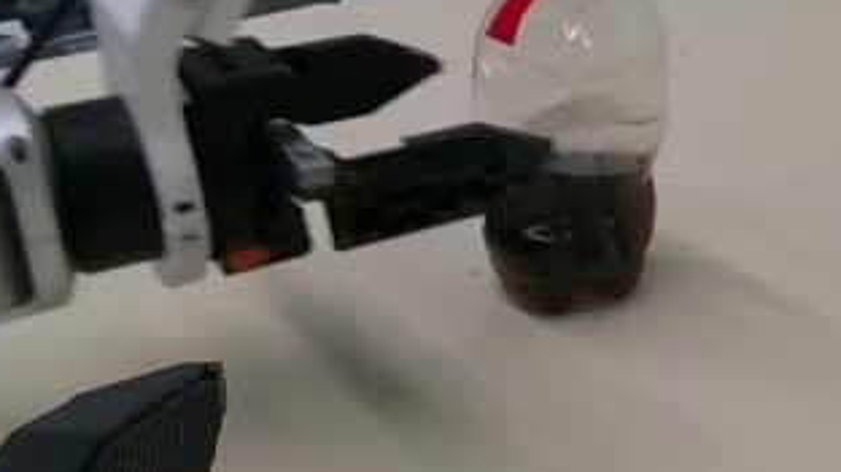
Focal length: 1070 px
what's the real distance the bottle at (572, 36) to the dark drink at (572, 233)
I need it in mm. Number only.

71

In this picture, how far from the camera is the dark drink at (572, 233) (mm)? Number only.

392

the dark drink at (572, 233) how wide
I need it in mm. Number only.

64

